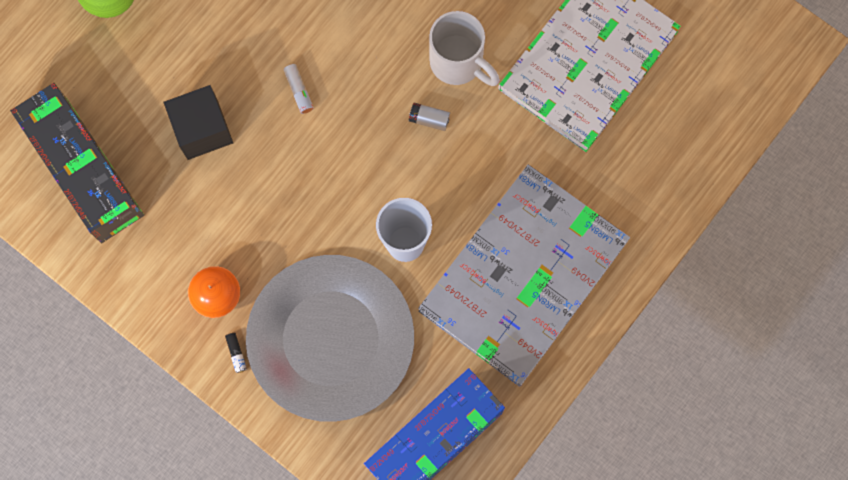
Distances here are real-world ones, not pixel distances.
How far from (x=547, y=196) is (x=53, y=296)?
1.169 metres

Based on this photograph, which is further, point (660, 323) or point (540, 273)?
point (660, 323)

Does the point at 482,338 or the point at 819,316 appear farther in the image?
the point at 819,316

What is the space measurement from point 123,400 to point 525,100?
1.098m

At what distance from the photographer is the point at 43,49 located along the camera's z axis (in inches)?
75.01

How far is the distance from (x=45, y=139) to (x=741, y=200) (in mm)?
1367

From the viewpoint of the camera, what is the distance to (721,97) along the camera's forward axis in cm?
188.4

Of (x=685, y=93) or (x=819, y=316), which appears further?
(x=819, y=316)

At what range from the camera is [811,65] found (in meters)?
1.893

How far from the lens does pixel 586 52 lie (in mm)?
1877

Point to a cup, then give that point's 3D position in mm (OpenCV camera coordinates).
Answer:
[404, 228], at (-25, -15, 1846)

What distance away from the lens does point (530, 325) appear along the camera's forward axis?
179.7cm

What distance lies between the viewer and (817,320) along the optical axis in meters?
2.608

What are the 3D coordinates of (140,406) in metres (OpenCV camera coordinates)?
(-0.513, 0.302, 2.583)

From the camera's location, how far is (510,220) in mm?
1826

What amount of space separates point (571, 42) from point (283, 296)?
1.652ft

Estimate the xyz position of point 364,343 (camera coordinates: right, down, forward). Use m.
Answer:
(-0.076, 0.132, 1.814)

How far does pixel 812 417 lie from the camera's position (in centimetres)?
257.1
